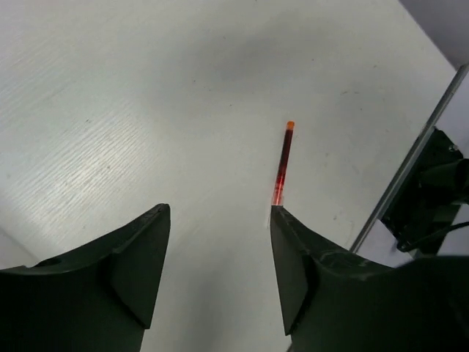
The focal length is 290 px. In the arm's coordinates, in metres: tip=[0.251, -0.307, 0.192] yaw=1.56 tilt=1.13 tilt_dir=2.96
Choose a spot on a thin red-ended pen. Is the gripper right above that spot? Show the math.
Thin red-ended pen: at (279, 197)
Going straight down, the gripper lands at: (168, 226)
Error right in the image ≈ 0.136 m
Error up in the image ≈ 0.039 m
Image right, in the arm's axes = (cos(yaw), sin(yaw)) = (cos(1.56), sin(1.56)) = (0.011, 1.000)
Image up, in the arm's axes = (-sin(yaw), cos(yaw)) = (-1.000, 0.011)
Move = error right × image right + error up × image up = 0.136 × (0.011, 1.000) + 0.039 × (-1.000, 0.011) = (-0.038, 0.136) m
Goal = tip + move = (0.251, -0.307) + (-0.038, 0.136) = (0.213, -0.171) m
Distance to move = √((-0.038)² + 0.136²) = 0.141 m
Lined up (within 0.02 m)? 0.141 ≥ 0.02, so no
